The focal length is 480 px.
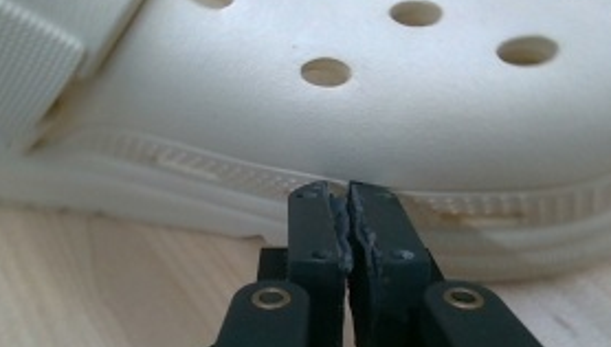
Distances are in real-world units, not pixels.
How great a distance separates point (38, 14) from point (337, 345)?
0.310 feet

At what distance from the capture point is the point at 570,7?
0.10 m

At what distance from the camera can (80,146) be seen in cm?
14.7

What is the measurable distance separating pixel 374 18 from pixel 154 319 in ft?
0.35

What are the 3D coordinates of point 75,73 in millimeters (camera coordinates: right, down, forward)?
(-56, -24, 117)

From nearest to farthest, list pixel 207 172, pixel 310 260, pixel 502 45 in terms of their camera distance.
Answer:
pixel 310 260 < pixel 502 45 < pixel 207 172

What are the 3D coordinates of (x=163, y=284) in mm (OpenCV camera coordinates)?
(-45, 35, 150)

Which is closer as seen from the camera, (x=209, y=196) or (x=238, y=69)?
(x=238, y=69)

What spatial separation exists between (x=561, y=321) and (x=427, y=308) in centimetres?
7.3

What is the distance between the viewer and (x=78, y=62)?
112 millimetres

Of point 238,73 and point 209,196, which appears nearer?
point 238,73

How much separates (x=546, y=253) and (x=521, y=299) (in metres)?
0.01

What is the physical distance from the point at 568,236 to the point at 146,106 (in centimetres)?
10.5

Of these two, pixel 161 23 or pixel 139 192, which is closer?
pixel 161 23

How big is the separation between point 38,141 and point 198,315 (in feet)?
0.24

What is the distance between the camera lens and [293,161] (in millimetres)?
113

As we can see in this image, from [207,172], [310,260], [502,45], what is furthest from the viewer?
[207,172]

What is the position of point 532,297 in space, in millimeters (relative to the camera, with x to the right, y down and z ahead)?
(54, 29, 111)

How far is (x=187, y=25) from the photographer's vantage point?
0.11 m

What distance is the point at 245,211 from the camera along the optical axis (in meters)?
0.14

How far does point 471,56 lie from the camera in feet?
0.32

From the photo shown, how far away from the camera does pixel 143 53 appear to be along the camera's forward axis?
0.375 ft

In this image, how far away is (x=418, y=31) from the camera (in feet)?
0.35
